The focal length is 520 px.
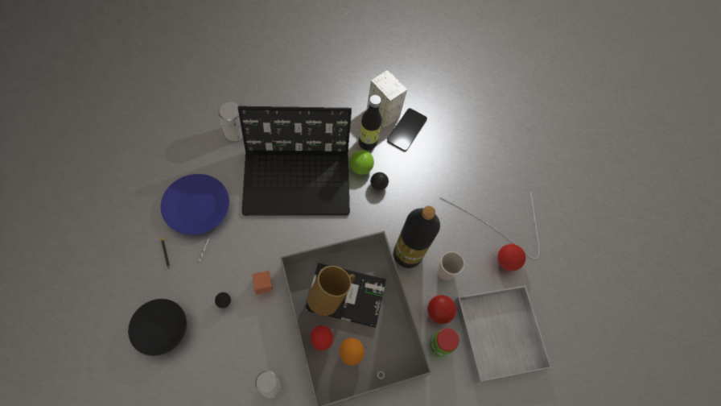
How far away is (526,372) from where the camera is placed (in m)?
1.370

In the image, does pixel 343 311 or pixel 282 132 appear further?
pixel 282 132

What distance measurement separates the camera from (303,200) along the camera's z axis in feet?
5.101

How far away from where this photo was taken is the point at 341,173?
5.260 ft

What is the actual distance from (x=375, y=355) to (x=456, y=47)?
1.114 meters

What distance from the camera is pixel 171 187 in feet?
5.021

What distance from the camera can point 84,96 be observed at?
1.657 meters

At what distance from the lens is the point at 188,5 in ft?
6.054

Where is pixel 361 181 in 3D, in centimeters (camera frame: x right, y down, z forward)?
(0.4, -6.6, 161.1)

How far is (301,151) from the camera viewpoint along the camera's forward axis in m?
1.621

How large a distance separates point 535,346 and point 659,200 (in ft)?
2.186

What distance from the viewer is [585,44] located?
6.297 feet

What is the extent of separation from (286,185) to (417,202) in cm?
40.3

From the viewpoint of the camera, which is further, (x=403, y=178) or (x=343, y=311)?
(x=403, y=178)

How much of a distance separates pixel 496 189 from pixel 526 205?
0.102 meters

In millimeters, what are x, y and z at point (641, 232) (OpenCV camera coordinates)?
(874, 91, 1616)

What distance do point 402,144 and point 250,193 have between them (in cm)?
50.4

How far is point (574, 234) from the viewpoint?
1594 millimetres

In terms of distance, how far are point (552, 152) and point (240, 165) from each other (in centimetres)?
100.9

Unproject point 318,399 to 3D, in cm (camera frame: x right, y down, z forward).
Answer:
(-10.9, 50.4, 133.8)
